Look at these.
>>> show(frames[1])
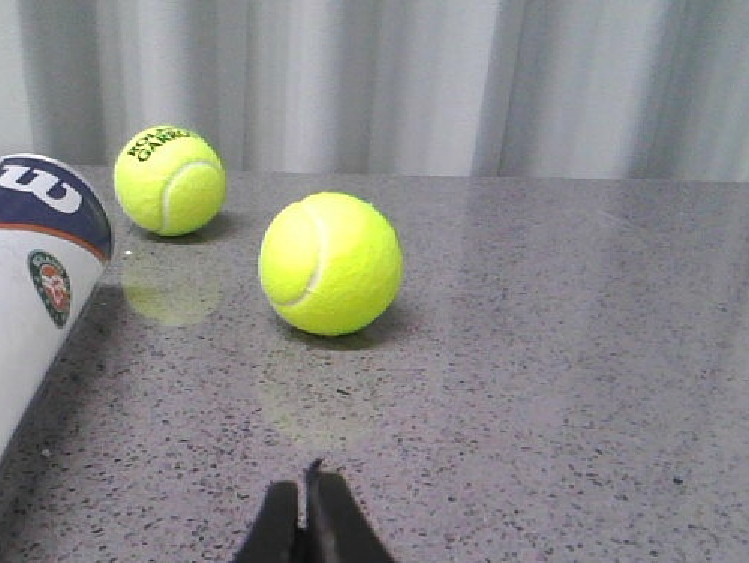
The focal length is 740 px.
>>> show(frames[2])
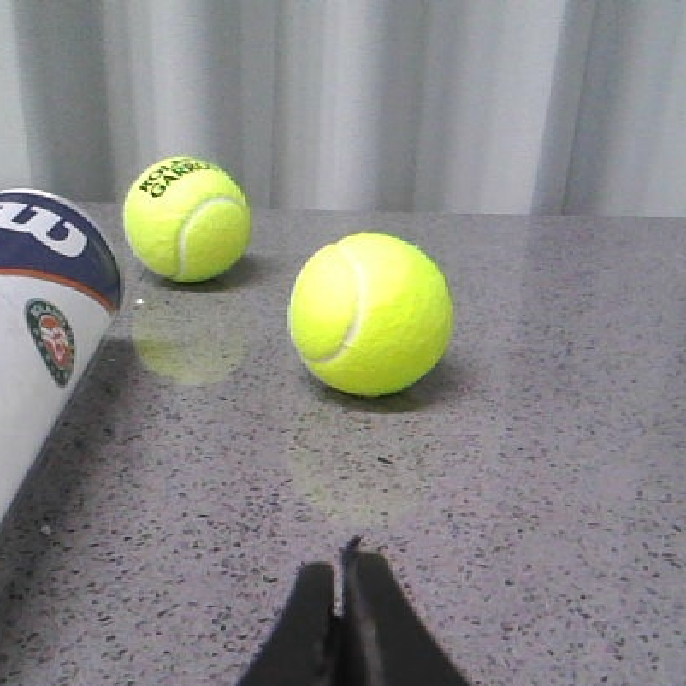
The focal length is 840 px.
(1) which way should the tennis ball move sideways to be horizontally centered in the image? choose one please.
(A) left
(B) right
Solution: B
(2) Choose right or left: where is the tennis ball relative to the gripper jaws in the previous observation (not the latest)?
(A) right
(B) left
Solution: B
